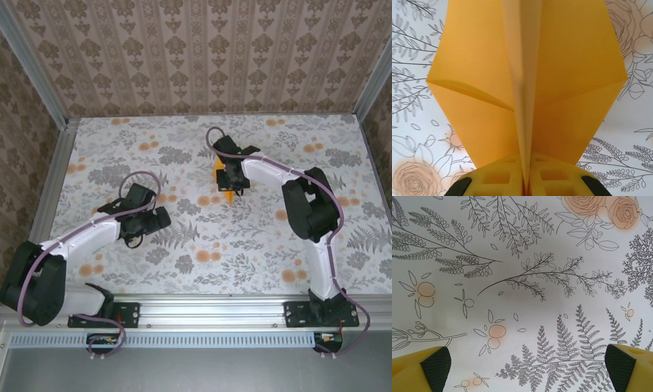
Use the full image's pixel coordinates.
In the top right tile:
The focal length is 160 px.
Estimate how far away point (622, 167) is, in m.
0.107
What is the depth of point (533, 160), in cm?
7.8
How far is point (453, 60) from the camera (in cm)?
8.2
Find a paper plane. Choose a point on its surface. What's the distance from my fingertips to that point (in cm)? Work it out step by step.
Where the fingertips would meet: at (525, 158), depth ≈ 9.3 cm
Paper plane: at (481, 81), depth ≈ 8.3 cm
Ahead = object depth - fingertip depth = 8.3 - 9.3 = -1.0 cm
Right of the fingertips ≈ -2.3 cm
Down from the fingertips ≈ -4.4 cm
Straight-line distance = √(ahead² + right² + down²) = √((-1.0)² + (-2.3)² + (-4.4)²) = 5.1 cm
